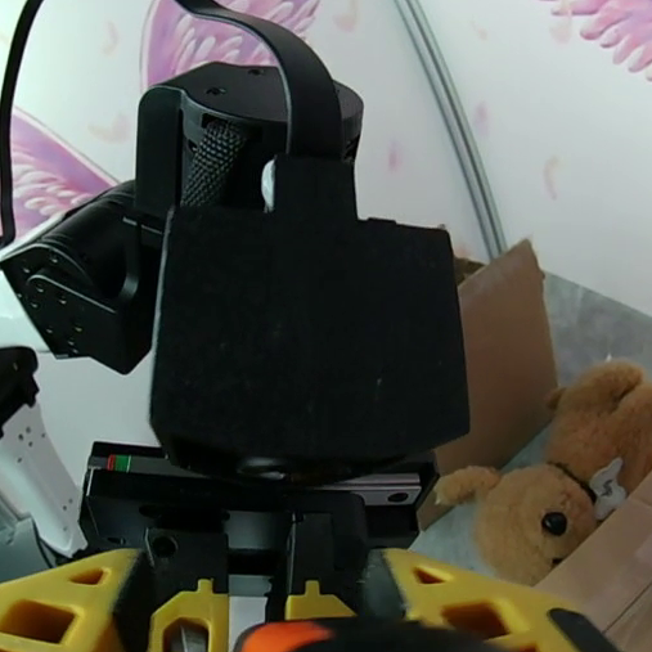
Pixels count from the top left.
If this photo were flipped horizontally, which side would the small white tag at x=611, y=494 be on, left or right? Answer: left
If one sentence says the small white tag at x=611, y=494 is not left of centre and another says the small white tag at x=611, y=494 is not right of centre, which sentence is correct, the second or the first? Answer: the first
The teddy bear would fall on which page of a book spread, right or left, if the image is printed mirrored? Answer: left
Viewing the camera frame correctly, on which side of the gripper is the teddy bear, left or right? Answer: right
